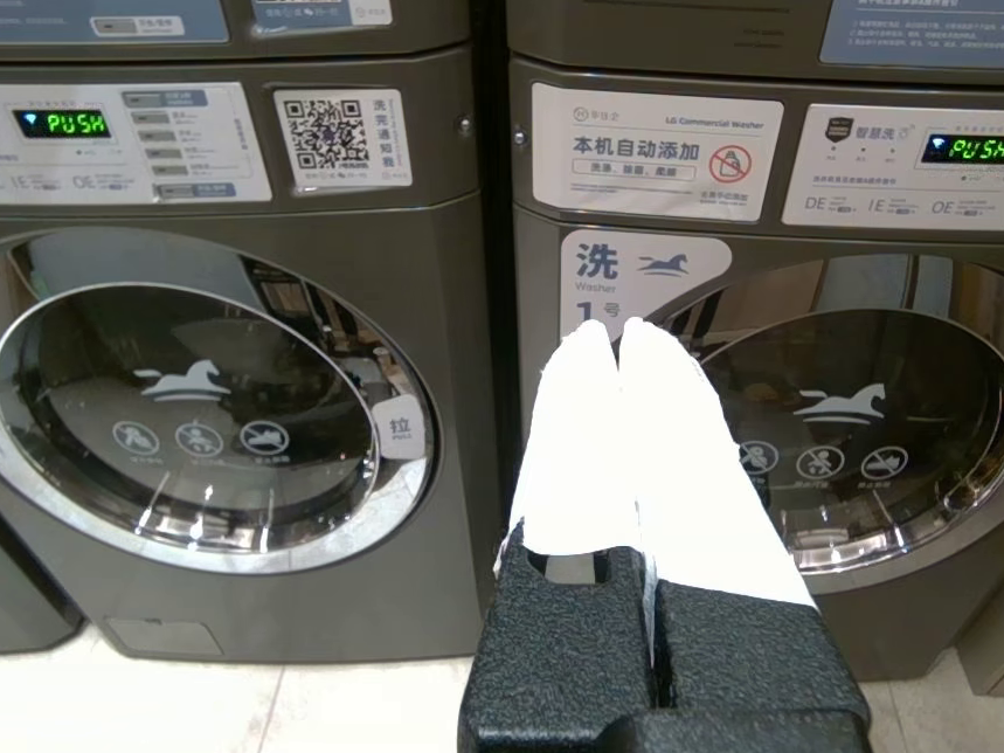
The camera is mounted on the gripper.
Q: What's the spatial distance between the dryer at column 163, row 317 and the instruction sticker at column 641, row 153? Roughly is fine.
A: 51 cm.
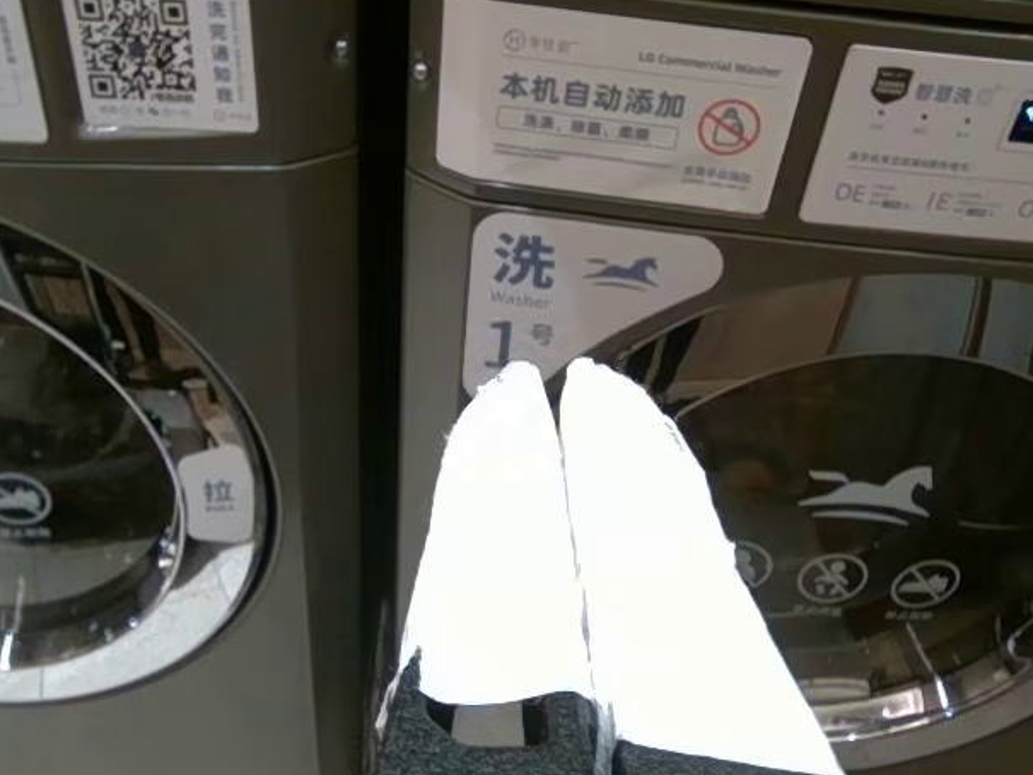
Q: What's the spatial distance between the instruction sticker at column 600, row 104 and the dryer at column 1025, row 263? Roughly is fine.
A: 27 cm.
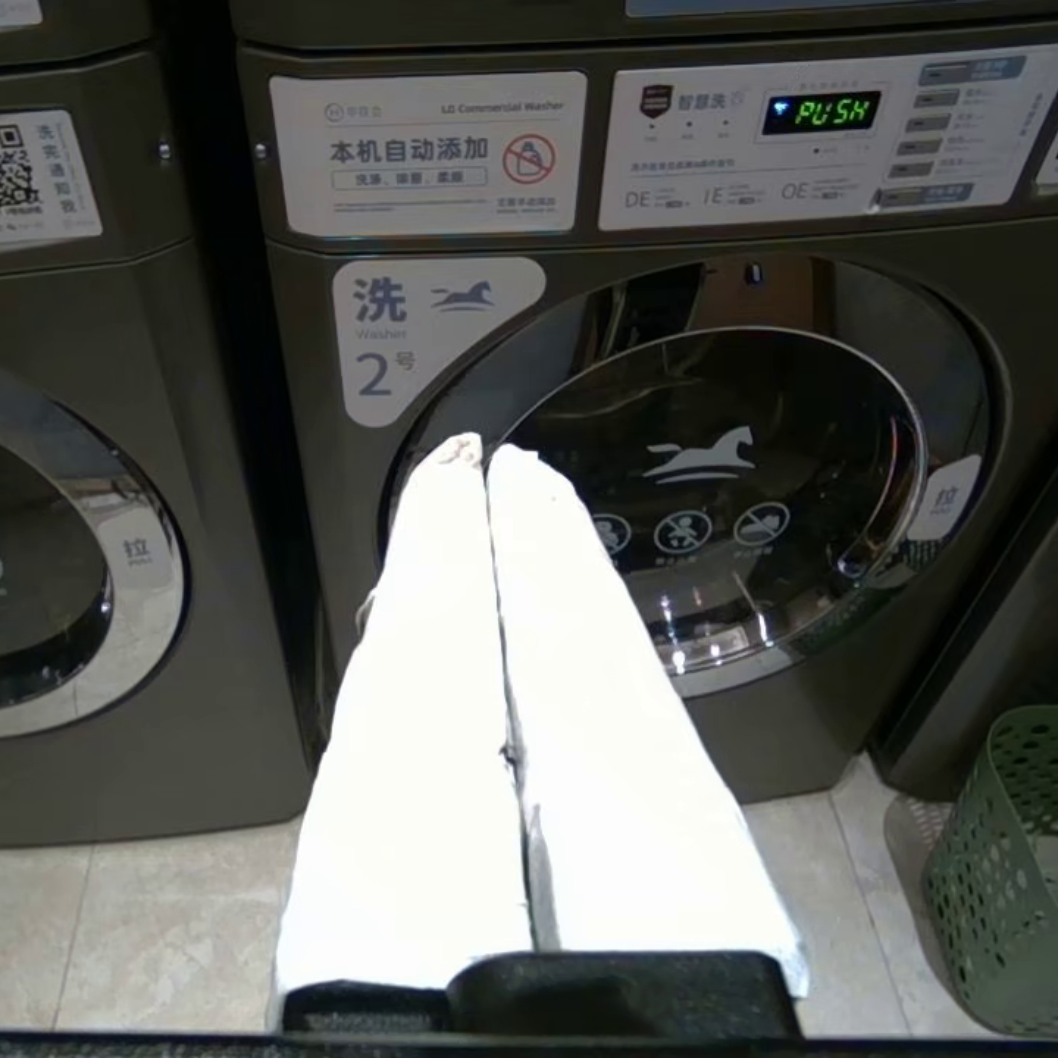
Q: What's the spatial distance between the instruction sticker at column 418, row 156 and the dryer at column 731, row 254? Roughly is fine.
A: 23 cm.
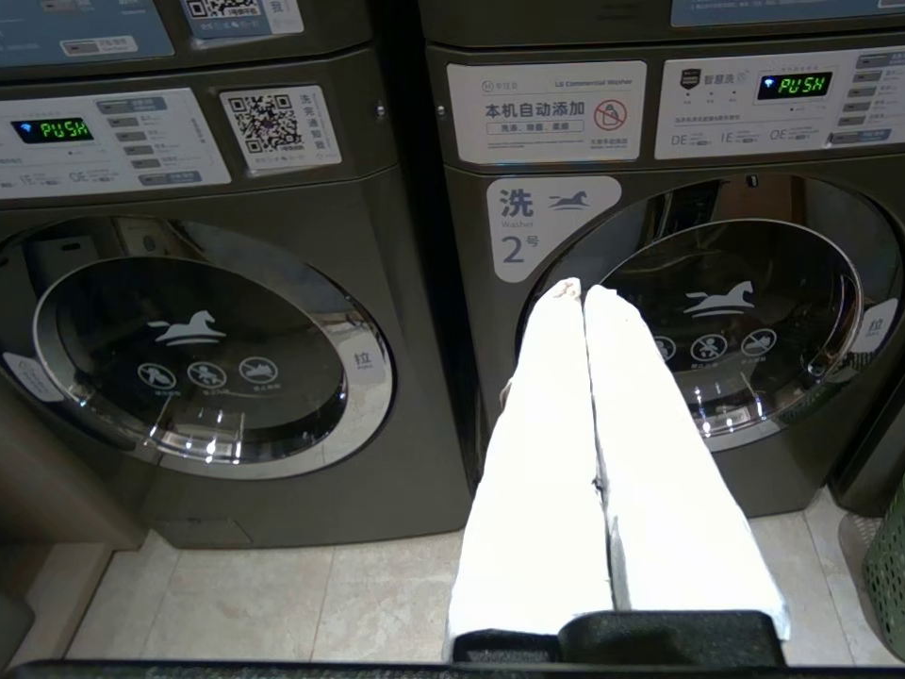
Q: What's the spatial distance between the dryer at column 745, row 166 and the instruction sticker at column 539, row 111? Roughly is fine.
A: 24 cm.
